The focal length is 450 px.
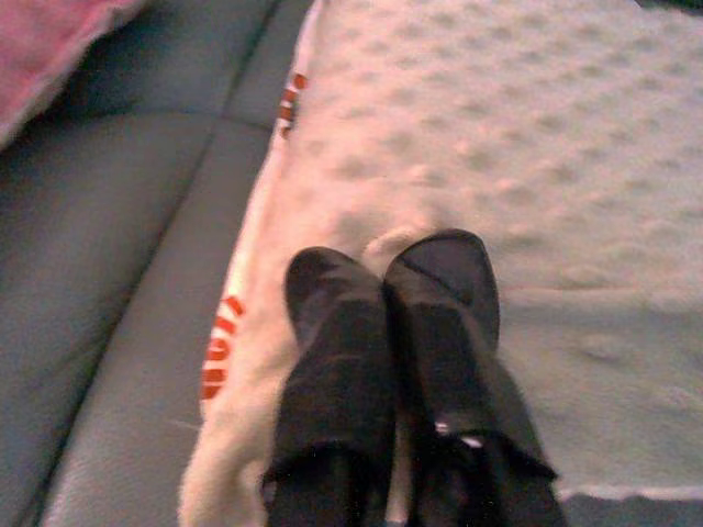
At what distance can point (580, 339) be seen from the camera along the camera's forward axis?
0.105 m

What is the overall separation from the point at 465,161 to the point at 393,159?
0.073 ft

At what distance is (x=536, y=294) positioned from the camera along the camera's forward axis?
0.111 metres

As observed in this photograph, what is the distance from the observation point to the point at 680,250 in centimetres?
12.3

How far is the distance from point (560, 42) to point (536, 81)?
0.030m

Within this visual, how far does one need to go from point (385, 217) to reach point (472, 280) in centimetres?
3.2

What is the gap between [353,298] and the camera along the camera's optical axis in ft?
0.238

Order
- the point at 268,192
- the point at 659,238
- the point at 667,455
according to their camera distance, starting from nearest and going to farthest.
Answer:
the point at 667,455 < the point at 659,238 < the point at 268,192

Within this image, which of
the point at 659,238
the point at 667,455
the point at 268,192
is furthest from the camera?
the point at 268,192

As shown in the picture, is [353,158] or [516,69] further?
[516,69]

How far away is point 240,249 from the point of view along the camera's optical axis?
0.462ft

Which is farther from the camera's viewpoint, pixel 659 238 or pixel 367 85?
pixel 367 85

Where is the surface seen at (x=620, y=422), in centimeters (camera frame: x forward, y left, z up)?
(9.6, -5.7, -3.4)

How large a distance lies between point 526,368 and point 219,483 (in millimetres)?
68

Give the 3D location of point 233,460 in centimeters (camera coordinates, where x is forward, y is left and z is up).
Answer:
(8.6, 2.4, -3.8)

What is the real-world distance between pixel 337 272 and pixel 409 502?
0.137 feet

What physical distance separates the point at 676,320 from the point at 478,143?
73 mm

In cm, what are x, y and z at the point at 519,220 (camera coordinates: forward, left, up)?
(12.5, -4.5, 1.2)

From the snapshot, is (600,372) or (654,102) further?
(654,102)

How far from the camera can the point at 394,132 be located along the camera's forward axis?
140 mm

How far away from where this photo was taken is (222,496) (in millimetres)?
81

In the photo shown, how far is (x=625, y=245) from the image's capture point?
0.405 feet

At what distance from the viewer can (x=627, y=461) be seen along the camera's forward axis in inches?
3.67
